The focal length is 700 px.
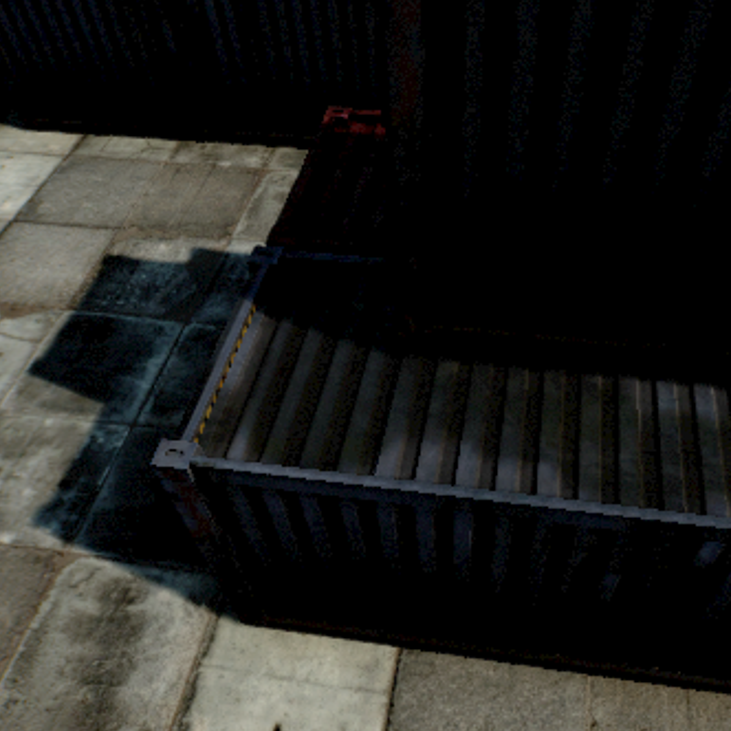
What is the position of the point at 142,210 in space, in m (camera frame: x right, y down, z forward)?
(-3.81, -2.61, 12.96)

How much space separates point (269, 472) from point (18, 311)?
7822 mm

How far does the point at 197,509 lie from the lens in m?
5.72

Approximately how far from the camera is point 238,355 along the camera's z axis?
6.19 m

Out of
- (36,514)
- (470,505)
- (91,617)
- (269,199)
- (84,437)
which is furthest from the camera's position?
(269,199)

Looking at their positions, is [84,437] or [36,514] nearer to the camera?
[36,514]

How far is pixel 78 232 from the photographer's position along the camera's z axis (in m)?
12.7

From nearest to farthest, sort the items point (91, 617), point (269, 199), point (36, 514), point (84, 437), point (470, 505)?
1. point (470, 505)
2. point (91, 617)
3. point (36, 514)
4. point (84, 437)
5. point (269, 199)

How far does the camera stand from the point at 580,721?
645cm

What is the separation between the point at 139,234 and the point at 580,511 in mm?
9881

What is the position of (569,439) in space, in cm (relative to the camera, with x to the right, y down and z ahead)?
(159, 59, 529)

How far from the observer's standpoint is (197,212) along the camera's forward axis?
42.0ft

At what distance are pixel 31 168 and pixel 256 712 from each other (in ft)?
37.2

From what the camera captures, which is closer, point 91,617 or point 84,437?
point 91,617

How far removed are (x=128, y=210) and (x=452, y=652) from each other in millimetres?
9577

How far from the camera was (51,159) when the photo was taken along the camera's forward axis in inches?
564

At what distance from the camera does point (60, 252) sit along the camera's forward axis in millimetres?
12312

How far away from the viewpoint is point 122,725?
693cm

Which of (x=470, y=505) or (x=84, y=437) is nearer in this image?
(x=470, y=505)

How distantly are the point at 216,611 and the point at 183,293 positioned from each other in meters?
5.38

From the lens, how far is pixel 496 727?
6502 millimetres

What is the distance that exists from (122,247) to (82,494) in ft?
16.0

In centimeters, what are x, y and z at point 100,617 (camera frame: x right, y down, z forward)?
(-285, 279, 775)
